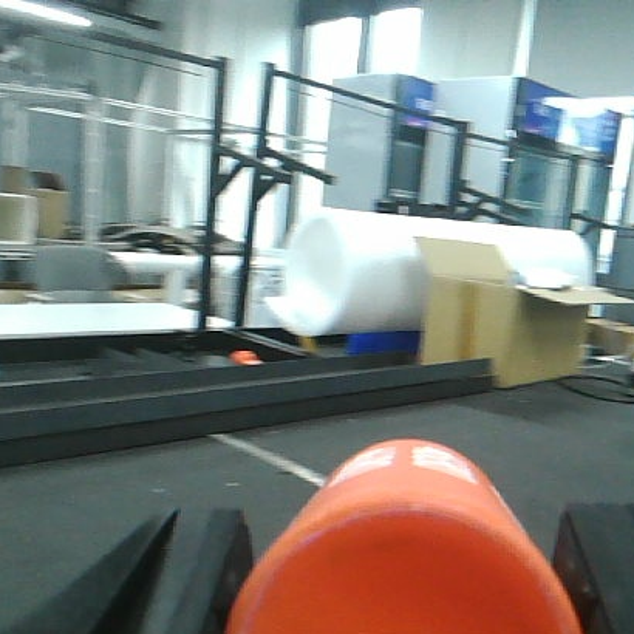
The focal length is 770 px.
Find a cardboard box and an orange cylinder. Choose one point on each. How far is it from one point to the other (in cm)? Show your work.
Cardboard box: pixel (529, 331), depth ≈ 201.2 cm
Orange cylinder: pixel (402, 614), depth ≈ 9.6 cm
Difference in the image plane ≈ 36.9 cm
Depth difference = 201.2 − 9.6 = 191.6 cm
Distance = √(difference in the image plane² + depth difference²) = √(36.9² + 191.6²) = 195.1 cm
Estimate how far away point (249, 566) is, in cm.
11.2
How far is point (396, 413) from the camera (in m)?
1.581
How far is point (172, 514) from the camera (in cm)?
11.3
